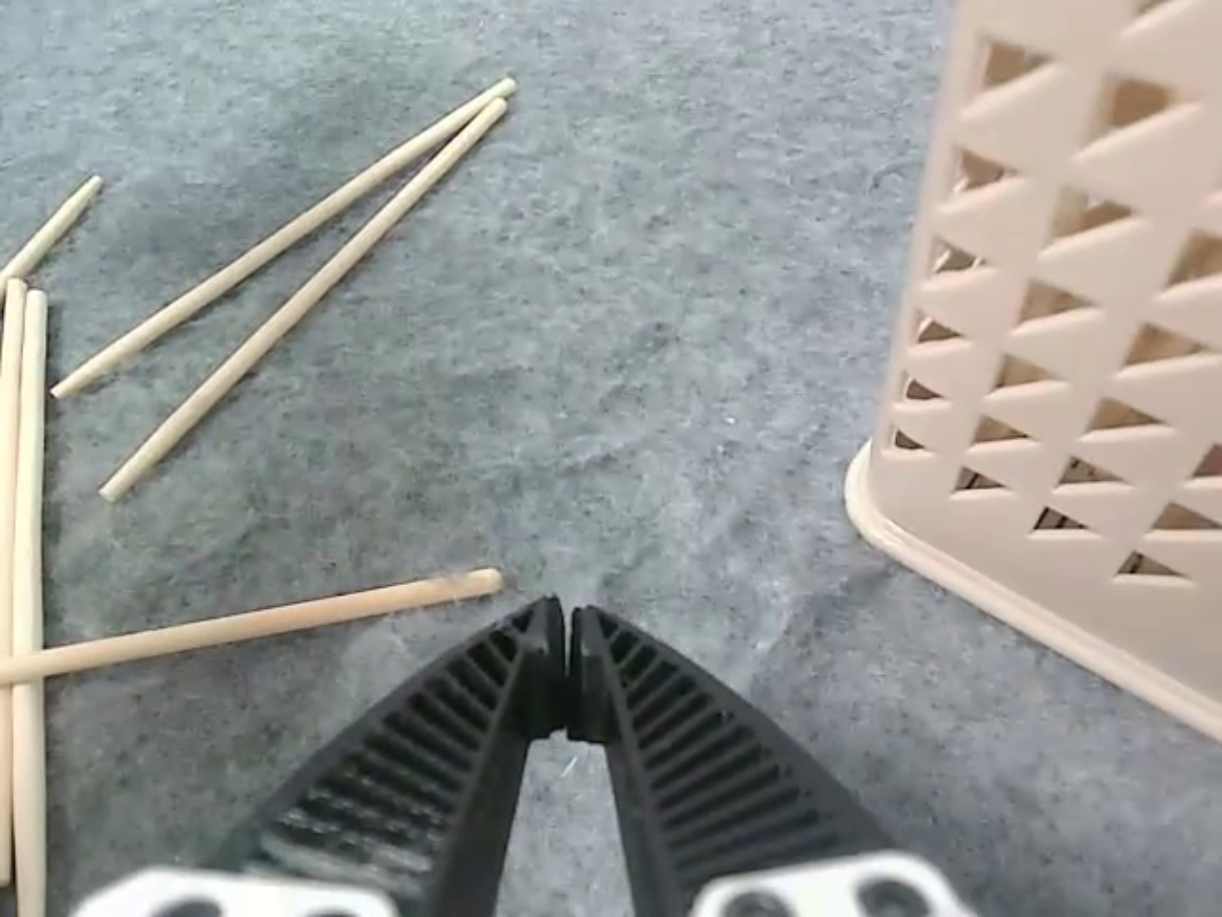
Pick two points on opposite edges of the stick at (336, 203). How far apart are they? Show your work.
Real size ≈ 17.7 cm
Edges: (55, 395), (514, 82)
Apparent size = sqrt((514 - 55)^2 + (395 - 82)^2) = 556 px
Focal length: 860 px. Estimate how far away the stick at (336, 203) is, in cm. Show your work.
Distance from the camera = focal length * real size / apparent size = 860 * 17.7 / 556 = 27.4 cm
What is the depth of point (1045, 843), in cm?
15.5
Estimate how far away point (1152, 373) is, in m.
0.12
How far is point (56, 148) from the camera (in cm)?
31.8
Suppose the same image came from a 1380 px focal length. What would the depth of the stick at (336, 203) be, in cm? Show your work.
Distance from the camera = focal length * real size / apparent size = 1380 * 17.7 / 556 = 43.9 cm
